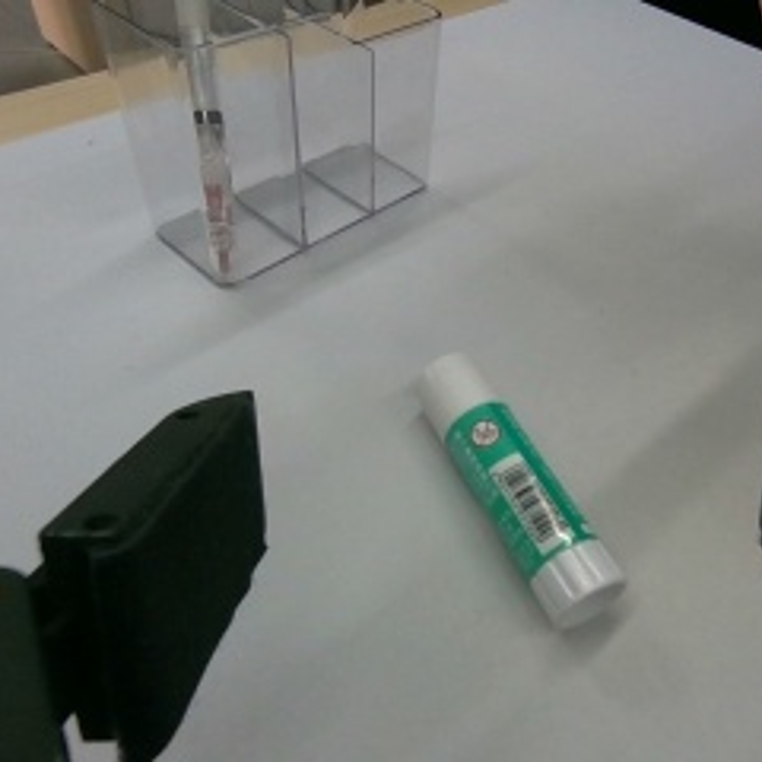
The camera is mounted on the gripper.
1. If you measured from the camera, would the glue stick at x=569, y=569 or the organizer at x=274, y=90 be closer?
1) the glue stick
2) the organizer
1) the glue stick
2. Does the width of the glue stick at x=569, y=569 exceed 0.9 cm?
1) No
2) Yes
2) Yes
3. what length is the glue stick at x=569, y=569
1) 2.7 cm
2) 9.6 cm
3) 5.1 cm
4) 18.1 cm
2) 9.6 cm
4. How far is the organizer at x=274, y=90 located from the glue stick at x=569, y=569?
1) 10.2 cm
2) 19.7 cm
2) 19.7 cm
